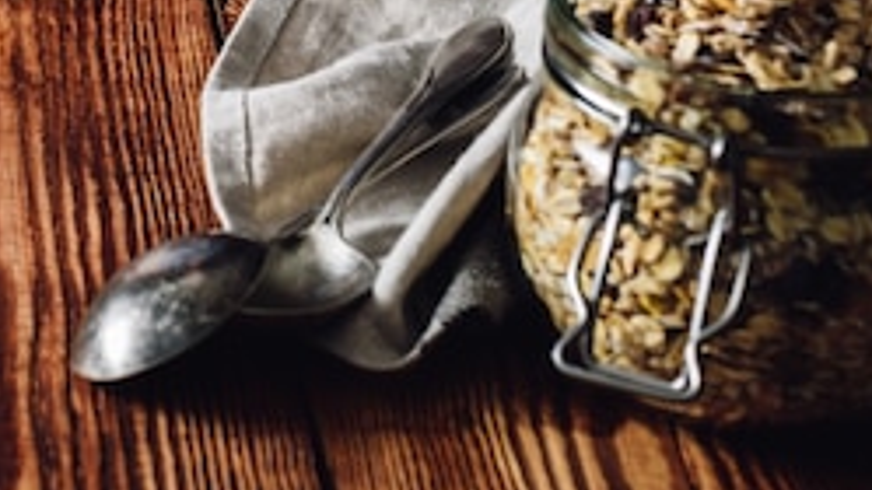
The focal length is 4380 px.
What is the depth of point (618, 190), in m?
1.015
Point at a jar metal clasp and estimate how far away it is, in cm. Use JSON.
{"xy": [702, 278], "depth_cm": 100.1}
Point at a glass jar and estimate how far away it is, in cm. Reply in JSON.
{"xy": [765, 166], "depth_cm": 99.9}
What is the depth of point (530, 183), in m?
1.046
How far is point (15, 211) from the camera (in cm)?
111.2
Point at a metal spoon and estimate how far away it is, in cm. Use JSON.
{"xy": [239, 260], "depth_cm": 105.8}
